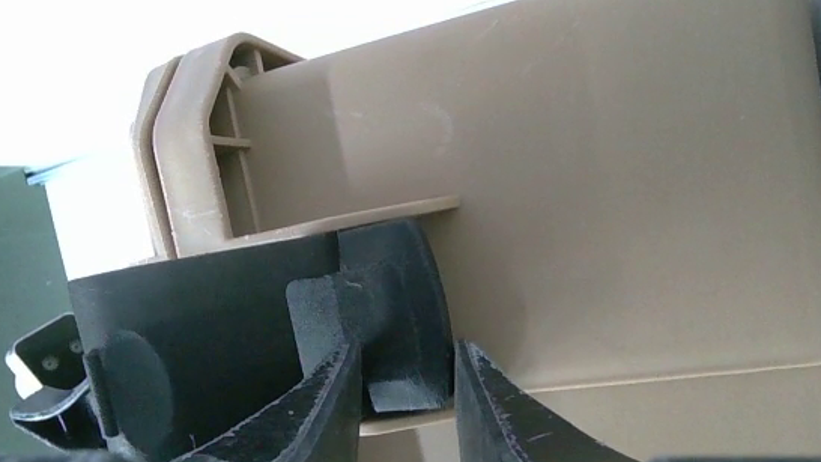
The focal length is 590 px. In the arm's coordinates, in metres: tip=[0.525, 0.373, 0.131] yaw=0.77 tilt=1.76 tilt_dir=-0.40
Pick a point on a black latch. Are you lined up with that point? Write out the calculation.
Black latch: pixel (385, 292)
Going straight down, the gripper lands at: (409, 352)
Gap right in the picture ~ -0.009 m
Gap up in the picture ~ -0.014 m (measured in the arm's xy plane; from this camera angle, the point appears above the landing spot)
Picture right, in the arm's axes = (cos(yaw), sin(yaw)) = (cos(0.77), sin(0.77)) = (0.718, 0.696)
Picture up, in the arm's axes = (-sin(yaw), cos(yaw)) = (-0.696, 0.718)
Move = gap right * picture right + gap up * picture up = -0.009 * (0.718, 0.696) + (-0.014) * (-0.696, 0.718) = (0.003, -0.016) m
New position = tip + move = (0.525, 0.373) + (0.003, -0.016) = (0.528, 0.357) m
Distance to move = sqrt(0.003**2 + (-0.016)**2) = 0.016 m
Lined up (within 0.02 m)? 0.016 < 0.02, so yes
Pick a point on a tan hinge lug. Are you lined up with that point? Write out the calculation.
Tan hinge lug: pixel (205, 146)
Going straight down, the gripper lands at: (409, 352)
Gap right in the picture ~ -0.025 m
Gap up in the picture ~ -0.058 m (measured in the arm's xy plane; from this camera angle, the point appears above the landing spot)
Picture right, in the arm's axes = (cos(yaw), sin(yaw)) = (cos(0.77), sin(0.77)) = (0.718, 0.696)
Picture up, in the arm's axes = (-sin(yaw), cos(yaw)) = (-0.696, 0.718)
Move = gap right * picture right + gap up * picture up = -0.025 * (0.718, 0.696) + (-0.058) * (-0.696, 0.718) = (0.022, -0.059) m
New position = tip + move = (0.525, 0.373) + (0.022, -0.059) = (0.547, 0.314) m
Distance to move = sqrt(0.022**2 + (-0.059)**2) = 0.063 m
Lined up (within 0.02 m)? 0.063 >= 0.02, so no
